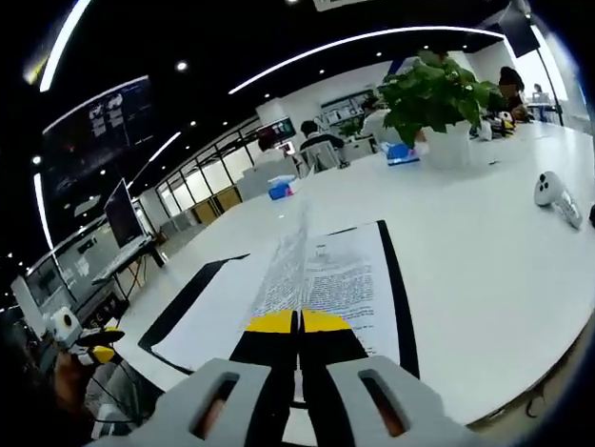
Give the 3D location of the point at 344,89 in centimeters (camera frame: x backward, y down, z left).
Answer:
(-423.3, -347.1, -120.7)

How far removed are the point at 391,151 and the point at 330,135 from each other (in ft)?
5.851

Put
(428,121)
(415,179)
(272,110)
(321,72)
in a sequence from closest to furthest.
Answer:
(428,121), (415,179), (321,72), (272,110)

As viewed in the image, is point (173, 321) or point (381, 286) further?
point (173, 321)

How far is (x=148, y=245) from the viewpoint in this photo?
612 millimetres

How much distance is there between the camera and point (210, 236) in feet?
2.756

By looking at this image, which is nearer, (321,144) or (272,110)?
(321,144)

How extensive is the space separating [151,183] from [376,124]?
633.4cm

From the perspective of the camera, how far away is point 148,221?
16.189ft

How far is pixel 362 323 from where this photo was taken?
0.175m

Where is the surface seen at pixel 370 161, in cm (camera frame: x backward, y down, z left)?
(-91.1, -30.6, -36.3)

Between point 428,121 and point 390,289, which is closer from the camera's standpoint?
point 390,289

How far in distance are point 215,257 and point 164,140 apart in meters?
4.935

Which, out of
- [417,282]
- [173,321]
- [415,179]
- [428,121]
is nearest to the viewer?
[417,282]

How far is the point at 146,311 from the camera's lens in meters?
0.400

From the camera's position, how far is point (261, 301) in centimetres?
27.7

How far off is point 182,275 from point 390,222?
590 mm

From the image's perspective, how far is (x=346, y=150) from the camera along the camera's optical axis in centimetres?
261.9

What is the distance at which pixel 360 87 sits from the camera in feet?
13.525

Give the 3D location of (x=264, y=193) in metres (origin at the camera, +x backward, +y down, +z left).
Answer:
(-1.381, -0.214, 0.234)

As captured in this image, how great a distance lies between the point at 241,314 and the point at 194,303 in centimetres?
16.3

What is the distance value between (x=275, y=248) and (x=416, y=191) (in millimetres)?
355

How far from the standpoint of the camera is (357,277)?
0.793 feet
